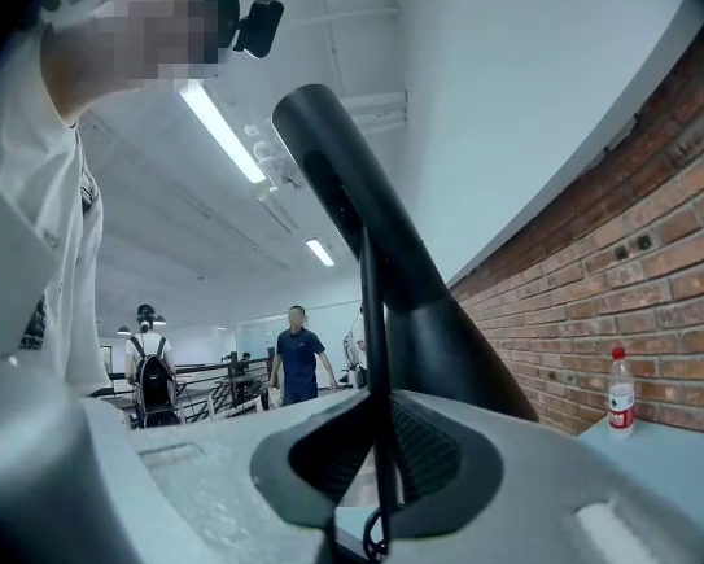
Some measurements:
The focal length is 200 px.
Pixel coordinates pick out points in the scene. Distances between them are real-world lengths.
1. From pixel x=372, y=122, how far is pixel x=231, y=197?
~7.7 ft
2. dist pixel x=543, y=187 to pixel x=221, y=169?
~10.0 ft
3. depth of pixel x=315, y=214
~8.3 ft
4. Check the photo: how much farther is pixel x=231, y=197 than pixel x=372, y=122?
~4.3 ft
